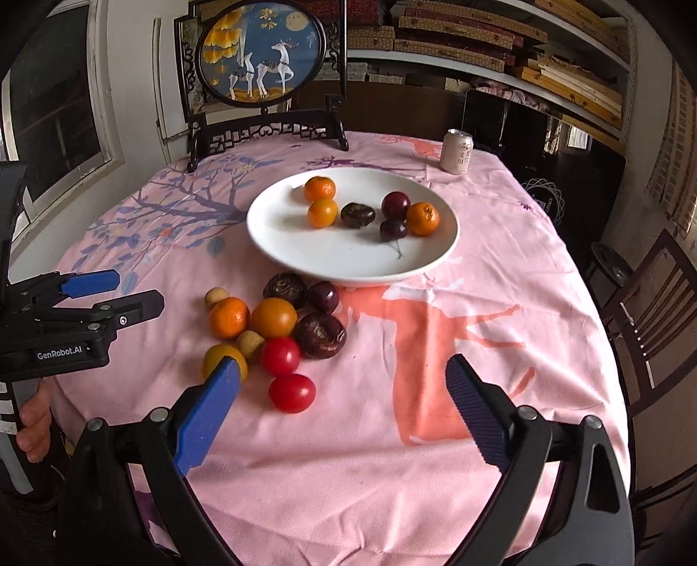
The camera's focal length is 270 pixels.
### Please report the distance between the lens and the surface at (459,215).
Around 371 millimeters.

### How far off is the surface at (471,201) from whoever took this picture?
Around 399 millimeters.

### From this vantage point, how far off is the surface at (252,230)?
Around 272 millimeters.

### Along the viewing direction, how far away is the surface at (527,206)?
Around 393 millimeters.

